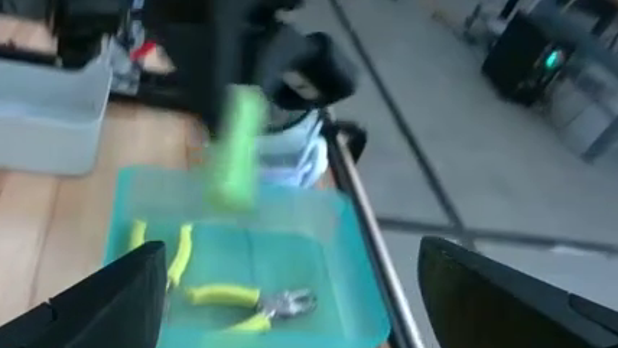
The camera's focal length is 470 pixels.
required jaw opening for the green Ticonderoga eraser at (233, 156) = 0.7 in
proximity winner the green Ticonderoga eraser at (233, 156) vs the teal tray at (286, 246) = The green Ticonderoga eraser
